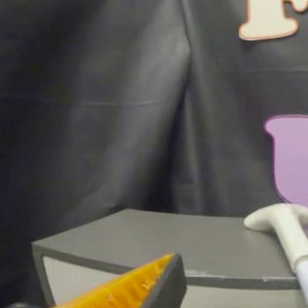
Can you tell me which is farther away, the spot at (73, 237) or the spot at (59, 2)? The spot at (59, 2)
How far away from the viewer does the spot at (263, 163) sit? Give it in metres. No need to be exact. 0.81 m
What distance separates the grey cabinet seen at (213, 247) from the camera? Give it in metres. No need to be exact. 0.41 m
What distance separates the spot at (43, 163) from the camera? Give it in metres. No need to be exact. 0.58 m
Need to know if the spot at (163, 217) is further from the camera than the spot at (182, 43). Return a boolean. False
